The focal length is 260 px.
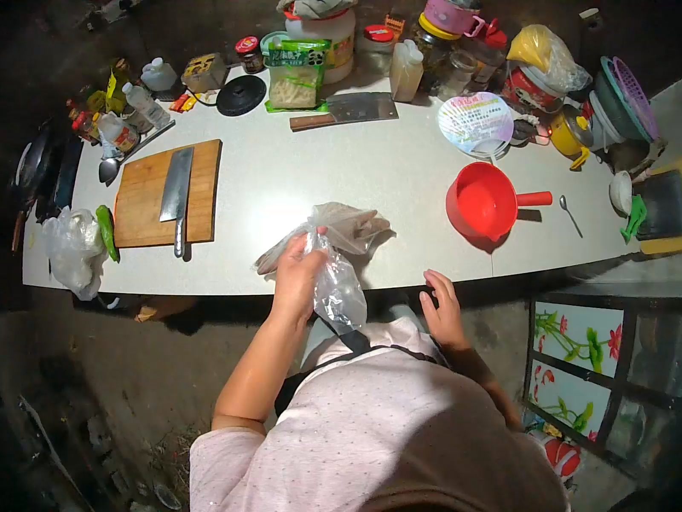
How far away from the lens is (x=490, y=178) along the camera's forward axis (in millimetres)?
527

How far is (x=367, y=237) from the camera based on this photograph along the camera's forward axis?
0.53 m

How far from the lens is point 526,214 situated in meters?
0.59

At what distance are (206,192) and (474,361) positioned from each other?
0.70 m

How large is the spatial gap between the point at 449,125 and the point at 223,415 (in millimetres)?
806

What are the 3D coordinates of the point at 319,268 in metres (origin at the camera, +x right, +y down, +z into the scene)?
(-0.026, 0.015, 0.329)

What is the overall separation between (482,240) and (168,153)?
90.8 centimetres

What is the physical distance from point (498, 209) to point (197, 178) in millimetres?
788

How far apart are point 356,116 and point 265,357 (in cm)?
60.3

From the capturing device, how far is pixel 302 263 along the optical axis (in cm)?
32.1

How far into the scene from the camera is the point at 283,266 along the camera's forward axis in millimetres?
325

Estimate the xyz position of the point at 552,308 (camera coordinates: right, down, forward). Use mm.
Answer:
(1131, 293, 1044)

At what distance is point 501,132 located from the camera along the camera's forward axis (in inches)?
22.17

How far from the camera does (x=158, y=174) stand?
0.59 m

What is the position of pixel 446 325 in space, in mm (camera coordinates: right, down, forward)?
(180, 119, 410)

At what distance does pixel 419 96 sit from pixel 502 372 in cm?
154.5

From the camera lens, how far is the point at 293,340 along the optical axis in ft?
1.04

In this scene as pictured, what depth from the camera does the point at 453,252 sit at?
0.59 m
